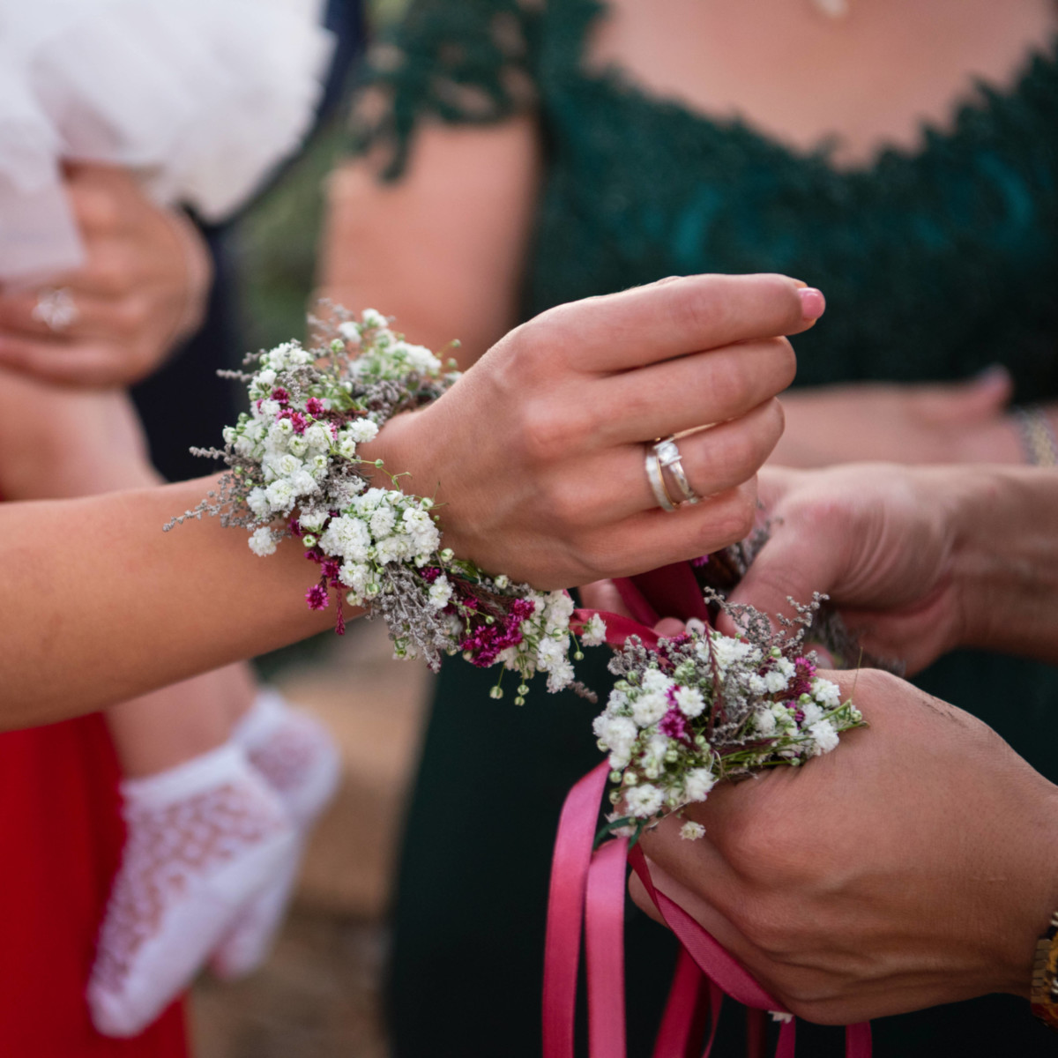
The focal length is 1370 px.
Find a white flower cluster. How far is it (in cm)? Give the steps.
Location: (710, 720)
Edge pixels: (599, 748), (837, 687)
Size in pixels = sqrt((837 - 599)^2 + (748 - 687)^2) = 246 px
Real size ≈ 5.9 cm
Depth = focal length * real size / size in pixels = 1370 * 5.9 / 246 = 32.9 cm
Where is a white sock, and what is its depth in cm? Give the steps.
Location: (183, 880)
Edge pixels: (105, 1032), (244, 753)
Size in pixels = sqrt((244 - 105)^2 + (1032 - 753)^2) = 312 px
Real size ≈ 12.5 cm
Depth = focal length * real size / size in pixels = 1370 * 12.5 / 312 = 54.9 cm
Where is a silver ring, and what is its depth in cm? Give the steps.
Location: (675, 467)
Edge pixels: (661, 441), (692, 503)
Size in pixels = sqrt((692 - 661)^2 + (503 - 441)^2) = 69 px
Real size ≈ 1.6 cm
Depth = focal length * real size / size in pixels = 1370 * 1.6 / 69 = 31.8 cm
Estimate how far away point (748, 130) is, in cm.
54.9
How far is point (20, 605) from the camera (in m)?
0.344
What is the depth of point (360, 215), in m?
0.575
